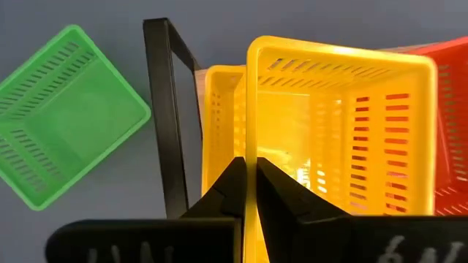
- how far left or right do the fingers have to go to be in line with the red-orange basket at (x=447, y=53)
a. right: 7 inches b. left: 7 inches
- a
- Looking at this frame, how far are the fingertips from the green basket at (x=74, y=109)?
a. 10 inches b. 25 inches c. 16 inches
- a
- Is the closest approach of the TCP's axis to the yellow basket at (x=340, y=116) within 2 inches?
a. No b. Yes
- a
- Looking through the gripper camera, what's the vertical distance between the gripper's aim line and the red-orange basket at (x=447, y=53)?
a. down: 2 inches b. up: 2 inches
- b
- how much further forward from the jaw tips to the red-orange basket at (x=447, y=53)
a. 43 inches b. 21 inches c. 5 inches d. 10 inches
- c
